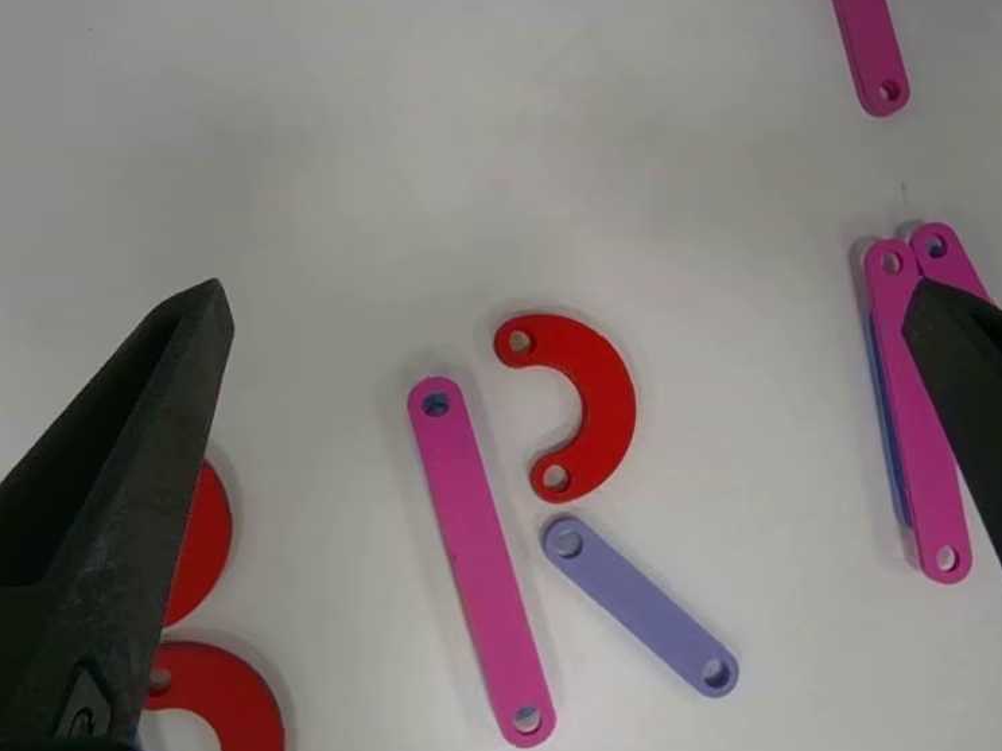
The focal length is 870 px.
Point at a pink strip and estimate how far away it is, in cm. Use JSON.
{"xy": [470, 528], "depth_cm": 30.1}
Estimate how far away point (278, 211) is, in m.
0.314
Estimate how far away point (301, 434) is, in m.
0.307
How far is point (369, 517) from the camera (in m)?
0.307
